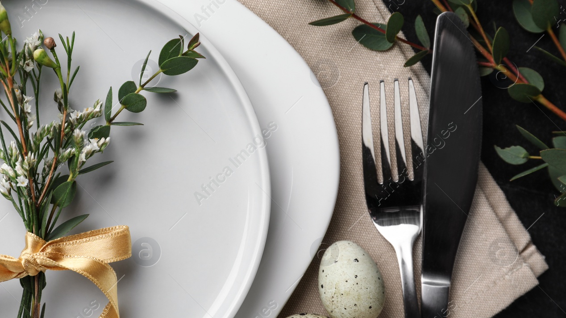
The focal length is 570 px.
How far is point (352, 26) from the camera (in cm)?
23.2
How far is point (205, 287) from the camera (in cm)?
20.5
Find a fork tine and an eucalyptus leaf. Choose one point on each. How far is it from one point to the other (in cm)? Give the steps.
Fork tine: pixel (368, 147), depth: about 22.5 cm
Eucalyptus leaf: pixel (330, 20), depth: about 22.2 cm
Gap across the image: about 5.2 cm
Depth gap = 22.5 - 22.2 = 0.3 cm
Total distance = sqrt(gap across the image^2 + depth gap^2) = sqrt(5.2^2 + 0.3^2) = 5.2 cm
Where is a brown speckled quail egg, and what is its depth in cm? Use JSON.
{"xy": [350, 285], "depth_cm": 21.0}
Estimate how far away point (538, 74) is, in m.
0.236
